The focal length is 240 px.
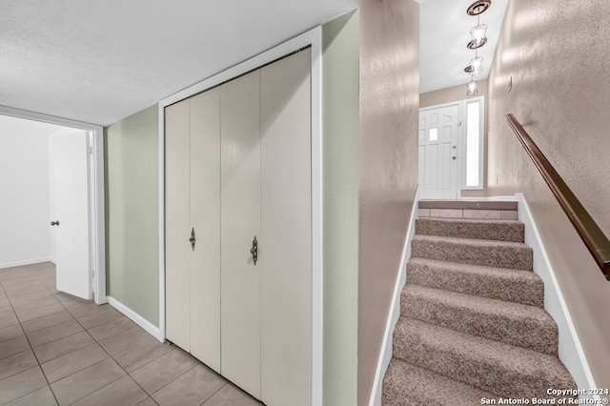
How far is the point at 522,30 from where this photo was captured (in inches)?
84.1

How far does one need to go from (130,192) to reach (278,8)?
2545 mm

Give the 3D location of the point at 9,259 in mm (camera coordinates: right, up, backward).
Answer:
(-5499, -1054, -4445)

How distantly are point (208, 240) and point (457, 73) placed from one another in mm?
4699

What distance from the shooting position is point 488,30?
3084 millimetres

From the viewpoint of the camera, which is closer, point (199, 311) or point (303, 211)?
point (303, 211)

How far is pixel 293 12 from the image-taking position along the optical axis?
1.22 meters

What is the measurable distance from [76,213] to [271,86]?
339 cm

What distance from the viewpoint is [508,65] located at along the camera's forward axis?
274 cm

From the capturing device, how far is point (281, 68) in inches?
57.5

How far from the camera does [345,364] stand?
1.23m

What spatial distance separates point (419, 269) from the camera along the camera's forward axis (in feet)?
6.44

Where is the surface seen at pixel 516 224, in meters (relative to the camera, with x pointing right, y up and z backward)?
(1.80, -0.18, -2.04)

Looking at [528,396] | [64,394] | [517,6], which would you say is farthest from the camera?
[517,6]

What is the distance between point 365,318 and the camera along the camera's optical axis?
1.28 metres

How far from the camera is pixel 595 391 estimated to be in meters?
1.02

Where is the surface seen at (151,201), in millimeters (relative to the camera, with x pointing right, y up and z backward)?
(-1570, 15, -2439)

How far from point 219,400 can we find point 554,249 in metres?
2.37

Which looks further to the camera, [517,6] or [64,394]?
[517,6]

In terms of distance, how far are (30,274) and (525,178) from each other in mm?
7084

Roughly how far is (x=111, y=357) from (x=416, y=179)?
10.9 feet

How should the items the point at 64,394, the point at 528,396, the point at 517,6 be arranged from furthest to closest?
the point at 517,6 > the point at 64,394 > the point at 528,396

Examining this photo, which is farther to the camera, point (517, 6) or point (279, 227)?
point (517, 6)
